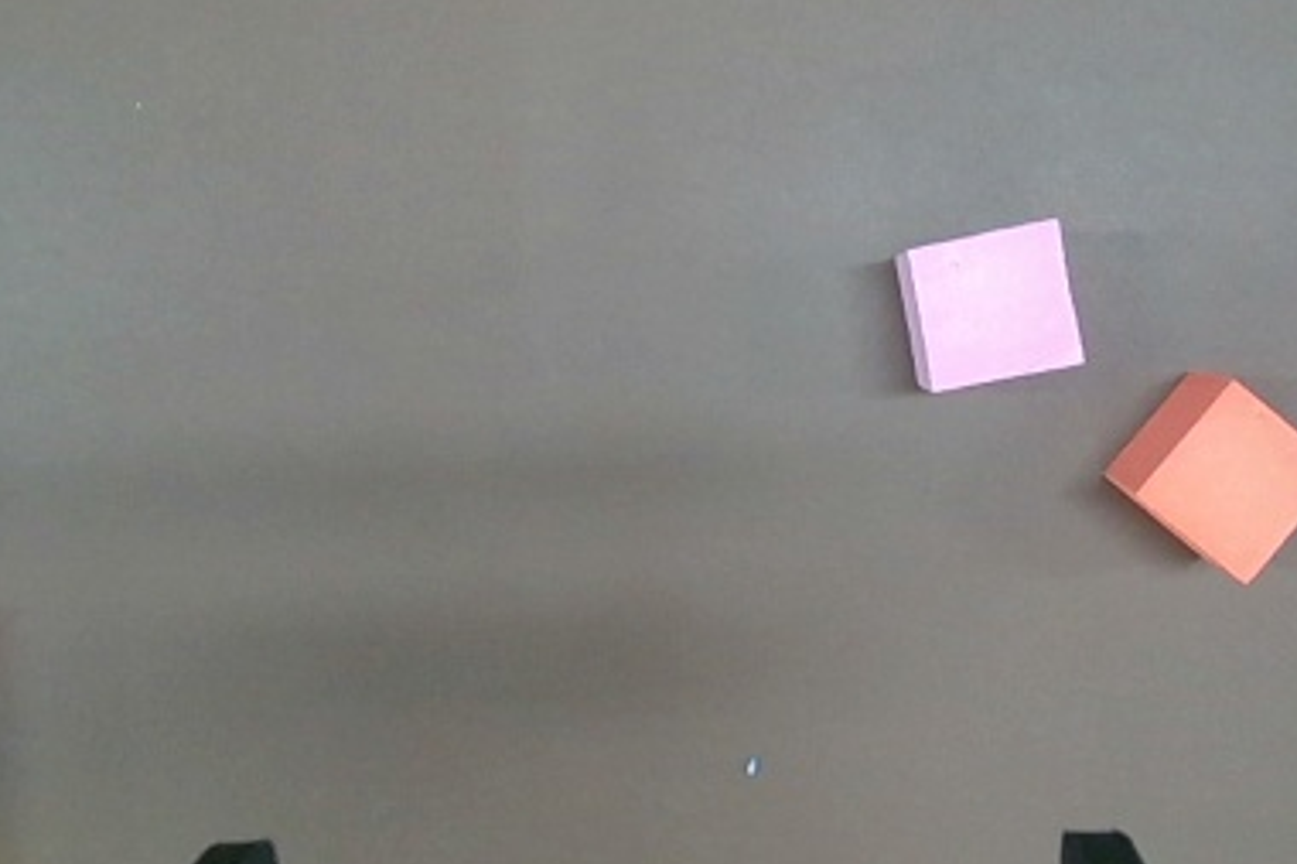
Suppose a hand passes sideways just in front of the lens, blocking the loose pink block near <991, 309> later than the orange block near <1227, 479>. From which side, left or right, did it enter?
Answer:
right
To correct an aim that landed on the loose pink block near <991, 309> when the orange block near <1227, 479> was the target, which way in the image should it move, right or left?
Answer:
right
